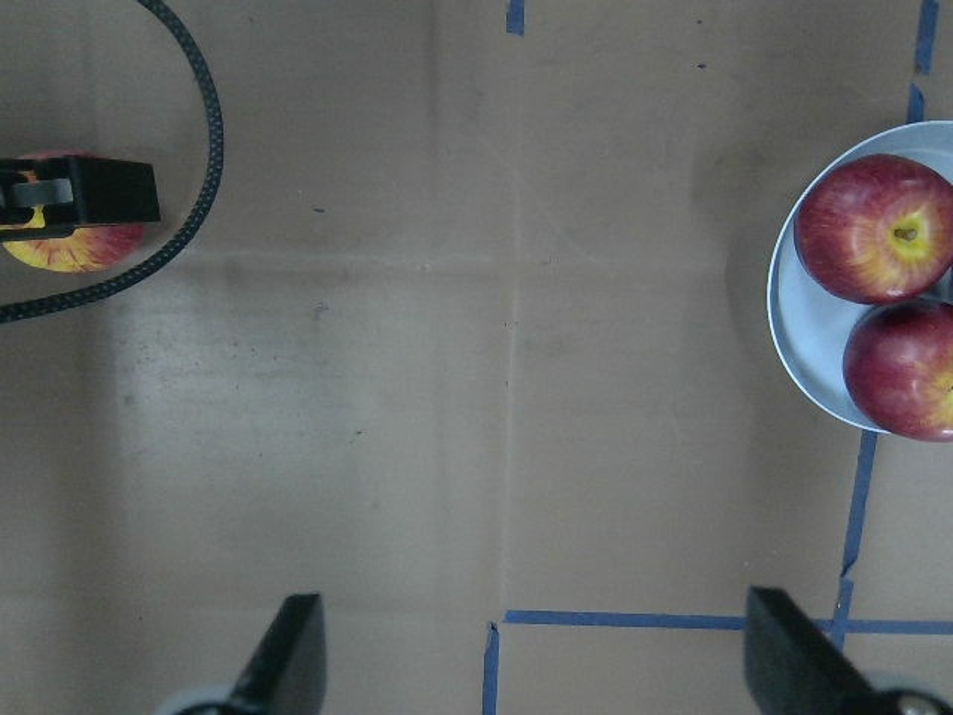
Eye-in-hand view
How far left or right should I steer the arm to line up with the plate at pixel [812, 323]? Answer: About 188 millimetres right, I think.
Would you say the apple at pixel [874, 222] is left or right of the gripper? Answer: Pretty sure it's right.
Based on the wrist camera, what up or down move of the end effector aligns it with the apple at pixel [874, 222]? Answer: A correction of 107 millimetres up.
